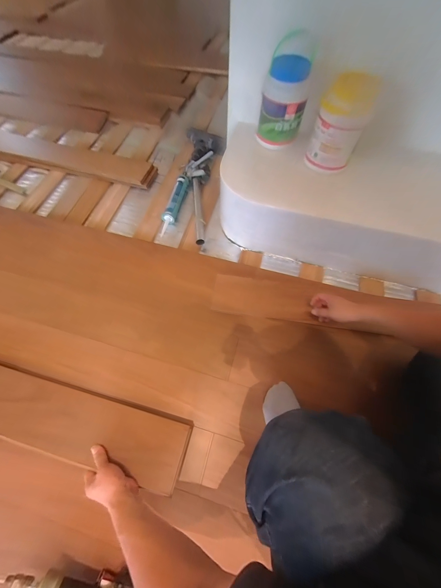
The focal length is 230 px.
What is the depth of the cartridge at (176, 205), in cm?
96.0
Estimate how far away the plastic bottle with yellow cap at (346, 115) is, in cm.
65.0
